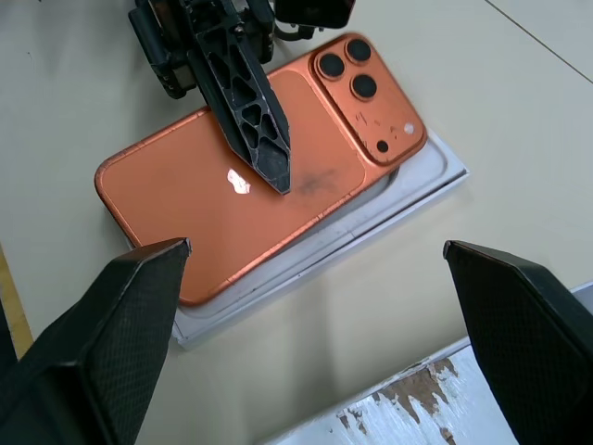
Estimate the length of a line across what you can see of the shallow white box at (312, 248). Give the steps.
Physical size: about 18.3 cm
Edges: (179, 343), (452, 151)
Apparent size = sqrt((452 - 179)^2 + (343 - 151)^2) = 334 px
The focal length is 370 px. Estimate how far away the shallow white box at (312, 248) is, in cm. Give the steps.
Depth = focal length * physical size / apparent size = 370 * 18.3 / 334 = 20.3 cm
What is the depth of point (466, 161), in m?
0.219
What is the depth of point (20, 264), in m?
0.182
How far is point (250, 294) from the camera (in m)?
0.176
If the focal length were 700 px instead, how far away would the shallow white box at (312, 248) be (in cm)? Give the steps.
Depth = focal length * physical size / apparent size = 700 * 18.3 / 334 = 38.4 cm
